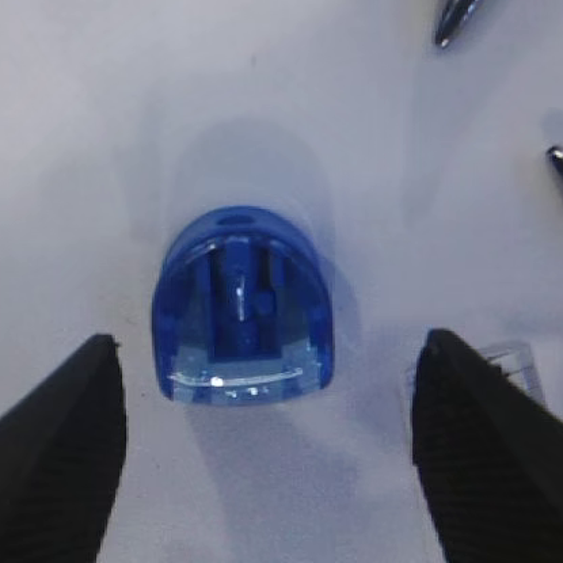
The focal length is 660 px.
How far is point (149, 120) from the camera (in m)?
0.14
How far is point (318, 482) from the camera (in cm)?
15.9
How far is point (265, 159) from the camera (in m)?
0.14
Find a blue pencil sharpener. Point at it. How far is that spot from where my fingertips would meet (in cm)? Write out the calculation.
Where the fingertips would meet: at (266, 351), depth ≈ 12.1 cm
Blue pencil sharpener: at (240, 301), depth ≈ 13.1 cm
Ahead = object depth − fingertip depth = 13.1 − 12.1 = 1.0 cm
Right of the fingertips ≈ -0.5 cm
Down from the fingertips ≈ -0.8 cm
Distance = √(ahead² + right² + down²) = √(1.0² + (-0.5)² + (-0.8)²) = 1.4 cm
